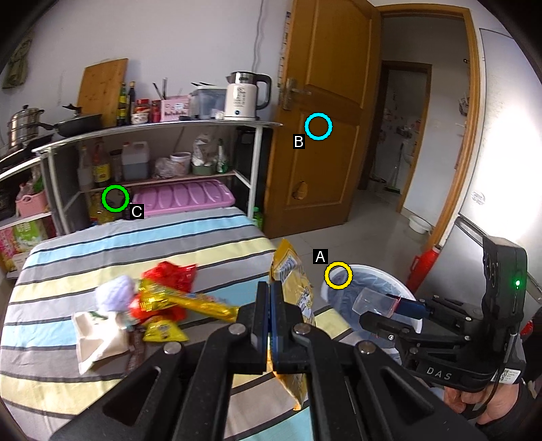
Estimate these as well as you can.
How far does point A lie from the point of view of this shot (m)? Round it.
The distance from the camera to point A comes out to 0.45 m.
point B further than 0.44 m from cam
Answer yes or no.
Yes.
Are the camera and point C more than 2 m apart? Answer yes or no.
No.
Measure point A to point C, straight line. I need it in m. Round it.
A string stretched from point A to point C would measure 1.26 m.
